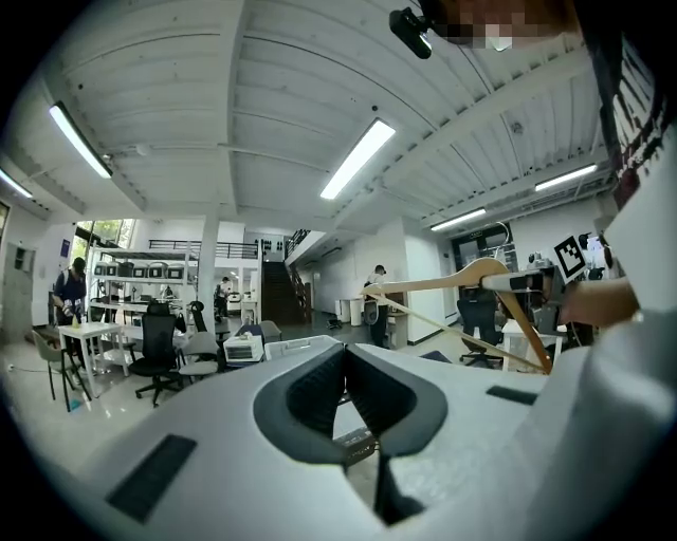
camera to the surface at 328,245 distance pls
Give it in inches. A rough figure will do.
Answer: 200 inches
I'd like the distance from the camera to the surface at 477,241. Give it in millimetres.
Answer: 3899 millimetres
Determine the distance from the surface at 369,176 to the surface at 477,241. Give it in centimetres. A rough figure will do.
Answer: 412 centimetres
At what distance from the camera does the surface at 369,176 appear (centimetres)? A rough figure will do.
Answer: 214 centimetres
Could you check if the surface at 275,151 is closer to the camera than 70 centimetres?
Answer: no
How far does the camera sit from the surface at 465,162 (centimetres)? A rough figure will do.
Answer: 166 centimetres
